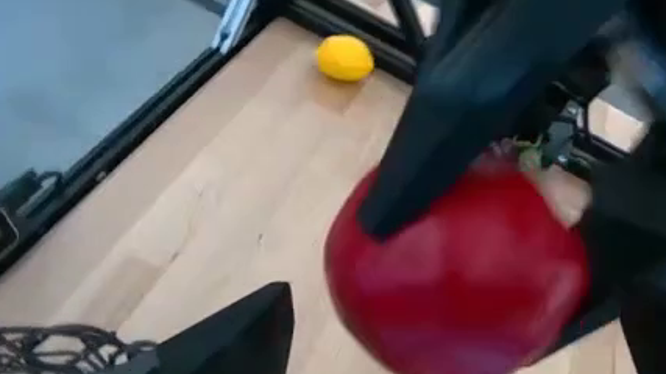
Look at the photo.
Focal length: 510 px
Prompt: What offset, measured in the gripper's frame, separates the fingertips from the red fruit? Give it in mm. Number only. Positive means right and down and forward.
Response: 2, 0, 5

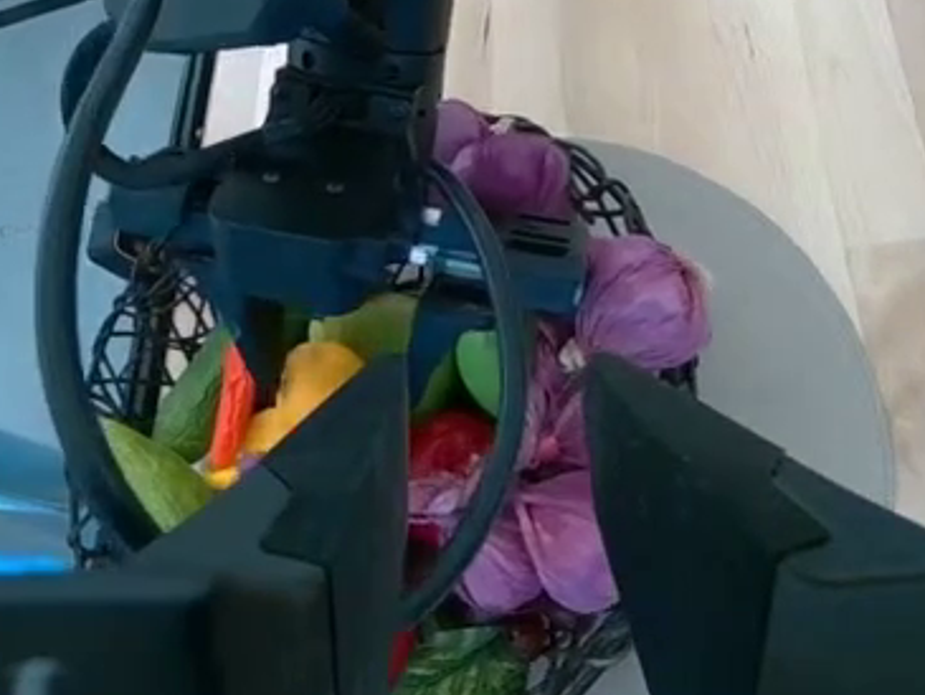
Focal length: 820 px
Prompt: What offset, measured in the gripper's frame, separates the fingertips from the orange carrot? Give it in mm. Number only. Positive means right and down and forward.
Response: -109, 170, 267

